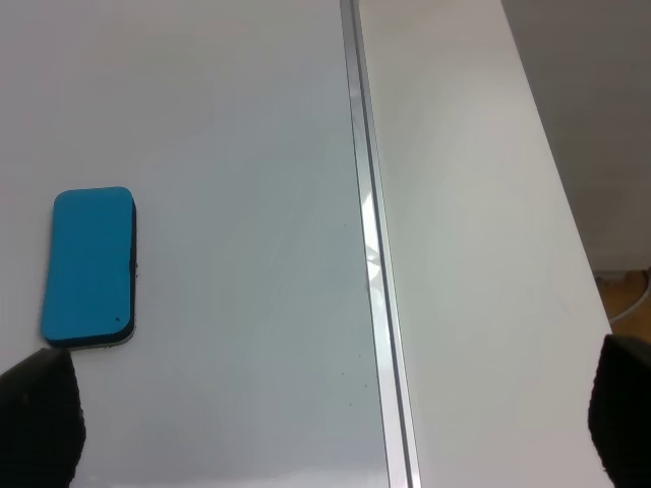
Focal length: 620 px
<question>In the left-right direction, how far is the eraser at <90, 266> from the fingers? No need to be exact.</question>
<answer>16 cm left</answer>
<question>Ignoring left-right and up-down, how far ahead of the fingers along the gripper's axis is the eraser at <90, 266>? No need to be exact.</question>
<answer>About 30 cm</answer>
